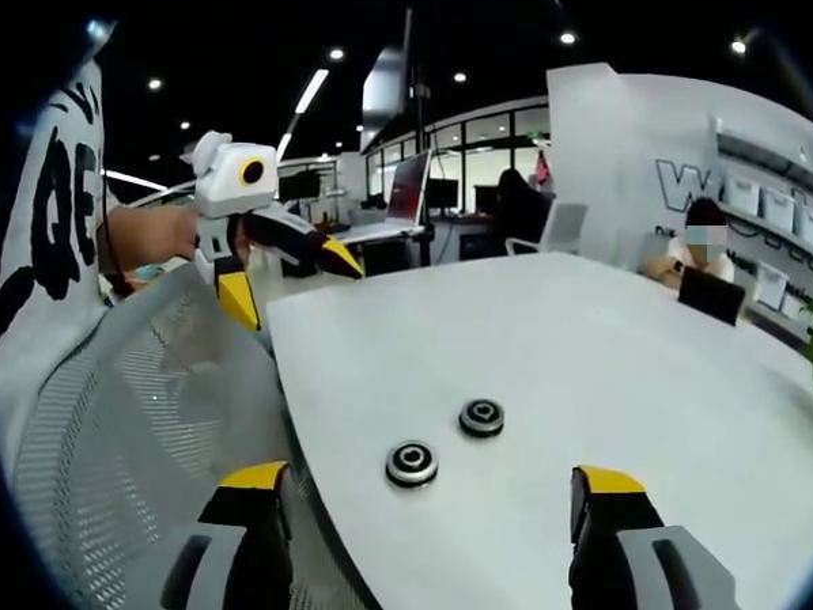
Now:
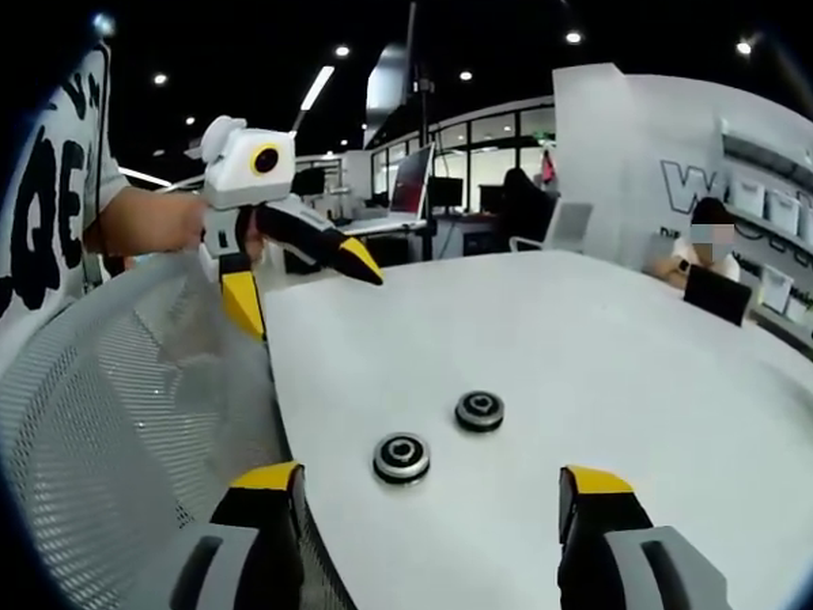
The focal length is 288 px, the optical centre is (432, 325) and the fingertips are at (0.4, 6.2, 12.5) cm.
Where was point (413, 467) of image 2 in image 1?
[423, 472]
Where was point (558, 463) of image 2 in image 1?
[568, 466]
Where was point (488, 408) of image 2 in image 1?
[490, 415]
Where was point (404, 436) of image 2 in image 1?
[414, 444]
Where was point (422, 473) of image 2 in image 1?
[431, 477]
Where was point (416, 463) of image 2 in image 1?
[426, 469]
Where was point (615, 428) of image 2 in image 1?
[612, 431]
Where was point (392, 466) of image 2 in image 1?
[403, 472]
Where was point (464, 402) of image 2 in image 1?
[467, 410]
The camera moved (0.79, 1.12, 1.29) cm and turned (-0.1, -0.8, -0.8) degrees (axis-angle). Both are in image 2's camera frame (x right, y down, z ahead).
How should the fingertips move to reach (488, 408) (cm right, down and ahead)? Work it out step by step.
In image 1: (490, 415)
Lens distortion: small
Without the rotation = (490, 415) rotated by (0.1, 0.8, 0.8) degrees = (493, 416)
Disparity in y = 416 − 408 = 8 px, too small to triangulate
Depth ≈ 23.8 cm
Right of the camera ≈ 4.8 cm
Down from the camera ≈ 7.1 cm
Offset = (right, down, depth) − fingertips = (4.8, 7.1, 23.8) − (0.4, 6.2, 12.5) = (4.4, 0.9, 11.3) cm
Between the fingers? no
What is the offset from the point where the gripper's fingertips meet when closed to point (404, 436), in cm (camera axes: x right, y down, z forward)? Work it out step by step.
In image 1: (414, 444)
Lens distortion: too large to triangulate
Depth ≈ 21.0 cm
Right of the camera ≈ -2.2 cm
Down from the camera ≈ 8.6 cm
Offset = (right, down, depth) − fingertips = (-2.2, 8.6, 21.0) − (0.4, 6.2, 12.5) = (-2.6, 2.4, 8.5) cm
Between the fingers? no
